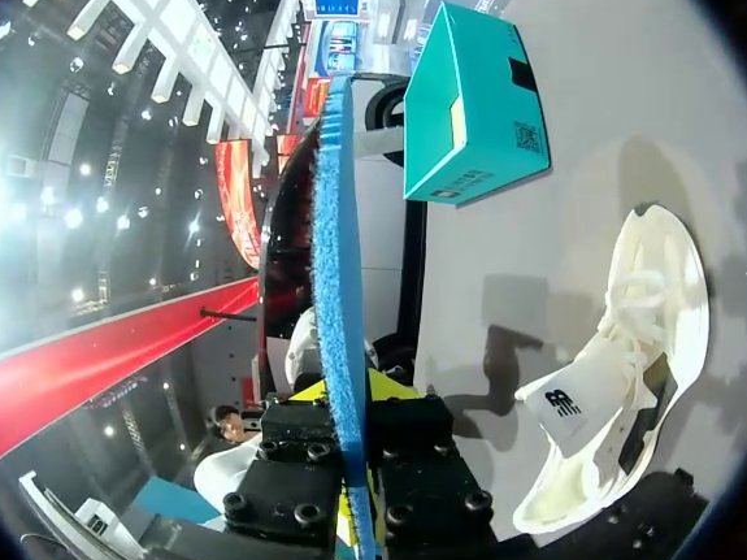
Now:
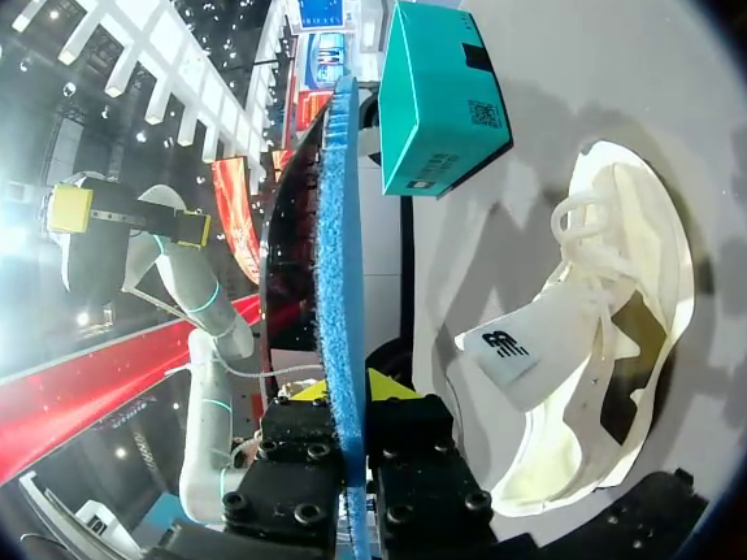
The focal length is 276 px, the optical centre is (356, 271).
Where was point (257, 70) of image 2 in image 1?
[267, 54]
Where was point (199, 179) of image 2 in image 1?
[202, 160]
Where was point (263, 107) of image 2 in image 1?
[270, 91]
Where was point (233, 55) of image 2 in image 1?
[244, 37]
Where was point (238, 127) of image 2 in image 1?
[244, 110]
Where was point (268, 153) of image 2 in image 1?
[272, 138]
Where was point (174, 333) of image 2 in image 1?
[169, 313]
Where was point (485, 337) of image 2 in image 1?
[547, 395]
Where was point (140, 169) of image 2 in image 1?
[144, 147]
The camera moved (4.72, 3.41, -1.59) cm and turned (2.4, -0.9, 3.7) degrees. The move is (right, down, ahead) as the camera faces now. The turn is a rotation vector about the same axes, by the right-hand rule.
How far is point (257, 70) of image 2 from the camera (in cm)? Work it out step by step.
Same point in image 1: (267, 54)
Lens distortion: too large to triangulate
Depth by eye: about 559.7 cm
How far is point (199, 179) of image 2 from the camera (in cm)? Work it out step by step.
Same point in image 1: (202, 160)
Lens distortion: too large to triangulate
Depth by eye: about 545.9 cm
